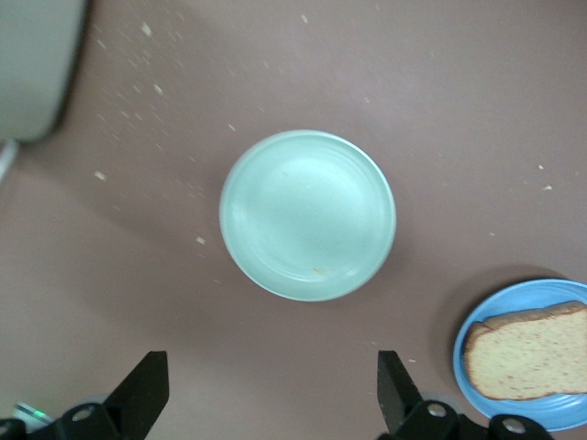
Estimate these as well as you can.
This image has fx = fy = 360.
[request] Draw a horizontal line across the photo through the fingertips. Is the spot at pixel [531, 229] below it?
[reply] no
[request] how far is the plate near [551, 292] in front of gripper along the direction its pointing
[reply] 23.7 centimeters
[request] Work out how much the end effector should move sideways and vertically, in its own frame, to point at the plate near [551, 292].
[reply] right 30.2 centimeters and down 3.8 centimeters
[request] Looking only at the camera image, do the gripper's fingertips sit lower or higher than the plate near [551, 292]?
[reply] lower
